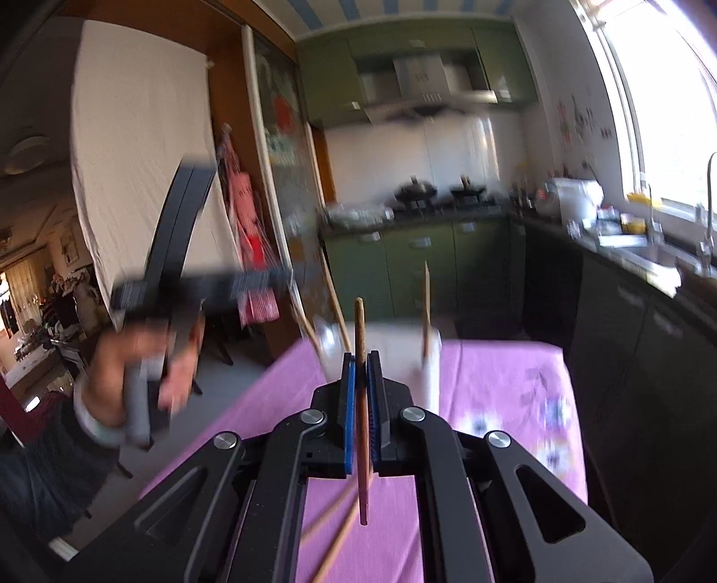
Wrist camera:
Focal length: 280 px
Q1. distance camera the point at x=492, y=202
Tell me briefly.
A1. Somewhere near 1.90 m.

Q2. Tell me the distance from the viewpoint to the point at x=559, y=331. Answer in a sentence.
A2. The point at x=559, y=331 sits about 1.05 m away.

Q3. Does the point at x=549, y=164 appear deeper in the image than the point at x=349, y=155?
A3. no

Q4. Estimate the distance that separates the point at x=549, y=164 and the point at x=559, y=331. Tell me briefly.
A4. Approximately 1.32 m.

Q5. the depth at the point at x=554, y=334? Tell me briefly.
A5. About 1.11 m from the camera.

